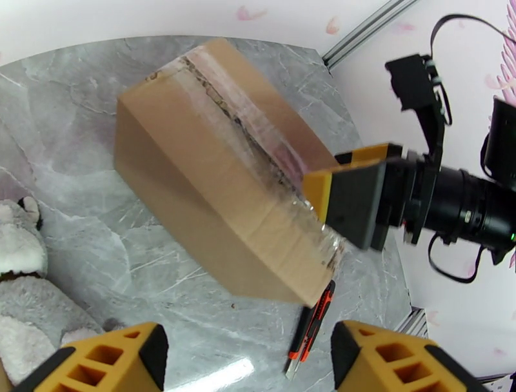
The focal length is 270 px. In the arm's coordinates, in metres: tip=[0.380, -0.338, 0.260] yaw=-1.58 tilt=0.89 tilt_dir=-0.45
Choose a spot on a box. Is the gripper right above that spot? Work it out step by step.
Box: at (213, 150)
Spot straight below the gripper: (155, 296)
Offset right in the image ≈ 0.012 m
Offset up in the image ≈ 0.118 m
Image right, in the arm's axes = (cos(yaw), sin(yaw)) = (cos(-1.58), sin(-1.58)) = (-0.009, -1.000)
Image up, in the arm's axes = (-sin(yaw), cos(yaw)) = (1.000, -0.009)
Move = offset right · image right + offset up · image up = 0.012 · (-0.009, -1.000) + 0.118 · (1.000, -0.009) = (0.118, -0.013) m
Target = tip + move = (0.380, -0.338) + (0.118, -0.013) = (0.498, -0.351) m
Length of the move = √(0.118² + (-0.013)²) = 0.119 m
Lined up (within 0.02 m)? 0.119 ≥ 0.02, so no
